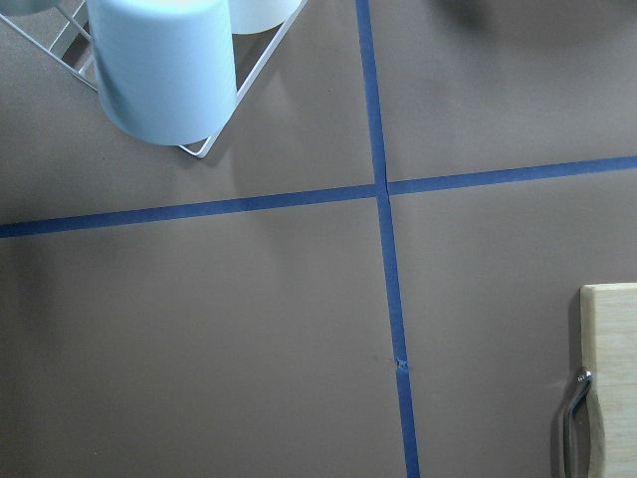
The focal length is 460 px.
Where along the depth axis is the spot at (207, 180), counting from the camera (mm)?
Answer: roughly 343 millimeters
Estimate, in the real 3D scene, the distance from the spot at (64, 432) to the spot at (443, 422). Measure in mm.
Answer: roughly 283 millimeters
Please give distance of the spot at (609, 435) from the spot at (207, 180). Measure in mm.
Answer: roughly 349 millimeters
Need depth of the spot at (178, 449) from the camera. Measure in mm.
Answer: roughly 344 millimeters
